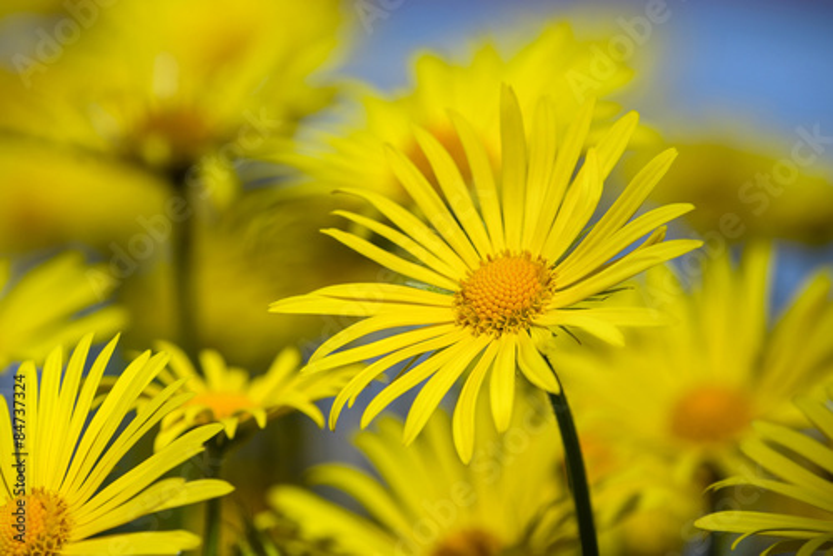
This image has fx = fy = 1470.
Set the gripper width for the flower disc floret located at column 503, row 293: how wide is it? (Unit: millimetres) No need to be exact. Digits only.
15
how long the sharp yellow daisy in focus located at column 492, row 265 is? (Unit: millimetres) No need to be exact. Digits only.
61
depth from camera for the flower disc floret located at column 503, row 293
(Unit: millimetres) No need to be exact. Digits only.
207
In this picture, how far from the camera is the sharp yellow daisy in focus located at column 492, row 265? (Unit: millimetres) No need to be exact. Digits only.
217
